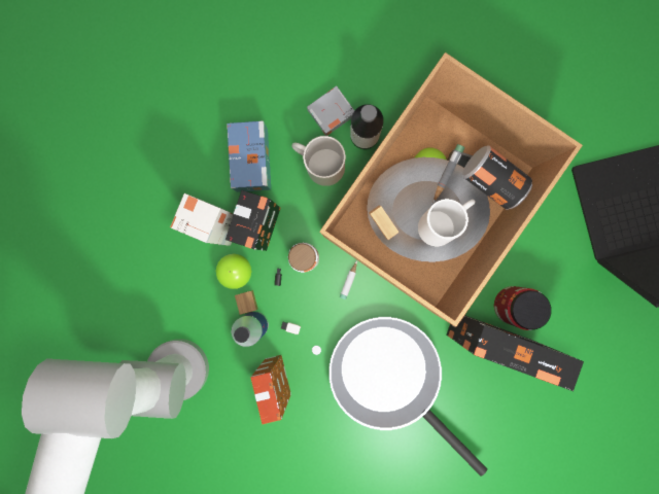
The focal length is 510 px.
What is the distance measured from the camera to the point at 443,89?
1.063 m

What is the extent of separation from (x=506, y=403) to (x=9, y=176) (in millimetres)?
1236

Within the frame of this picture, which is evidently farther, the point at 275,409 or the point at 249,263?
the point at 249,263

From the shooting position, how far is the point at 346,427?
3.739 feet

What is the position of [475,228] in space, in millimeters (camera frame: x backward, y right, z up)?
(-991, 282, 35)

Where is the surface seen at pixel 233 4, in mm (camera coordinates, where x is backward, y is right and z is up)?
(-1171, -220, 555)

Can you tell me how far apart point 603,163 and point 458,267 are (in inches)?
15.45

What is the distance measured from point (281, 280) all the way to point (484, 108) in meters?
0.562

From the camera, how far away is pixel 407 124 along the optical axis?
1.151 metres

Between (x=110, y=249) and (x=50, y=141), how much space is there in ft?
0.937

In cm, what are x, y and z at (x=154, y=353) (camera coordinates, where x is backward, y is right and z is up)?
(-111.9, -38.2, -23.3)

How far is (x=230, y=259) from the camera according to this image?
109.2 cm

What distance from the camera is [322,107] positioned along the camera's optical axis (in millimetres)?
1131

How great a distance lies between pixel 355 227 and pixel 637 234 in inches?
24.35

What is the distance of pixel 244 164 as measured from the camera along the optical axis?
109.1cm

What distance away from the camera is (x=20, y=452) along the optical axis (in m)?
1.156

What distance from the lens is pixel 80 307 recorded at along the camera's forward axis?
116.1 cm

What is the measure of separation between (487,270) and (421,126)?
38.7 centimetres

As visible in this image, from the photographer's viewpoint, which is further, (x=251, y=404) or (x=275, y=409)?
(x=251, y=404)

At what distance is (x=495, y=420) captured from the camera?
44.56 inches
